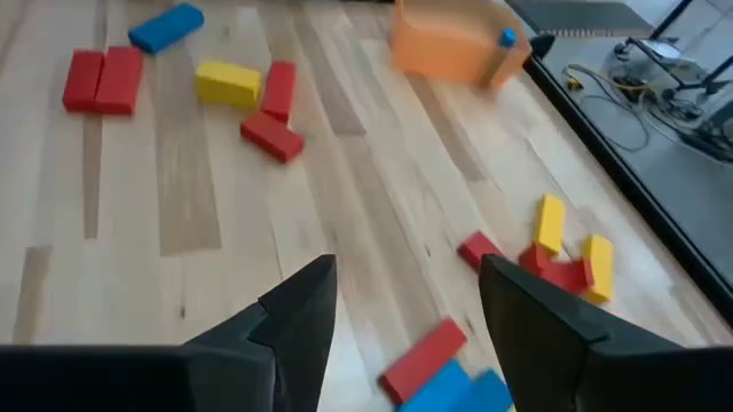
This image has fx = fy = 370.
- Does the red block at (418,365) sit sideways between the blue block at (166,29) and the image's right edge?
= yes
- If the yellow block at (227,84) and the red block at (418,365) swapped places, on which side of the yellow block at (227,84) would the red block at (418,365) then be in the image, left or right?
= left
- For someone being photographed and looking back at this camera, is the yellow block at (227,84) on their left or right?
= right
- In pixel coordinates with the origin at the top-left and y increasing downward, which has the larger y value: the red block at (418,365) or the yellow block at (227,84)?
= the red block
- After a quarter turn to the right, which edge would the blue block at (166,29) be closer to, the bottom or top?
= top
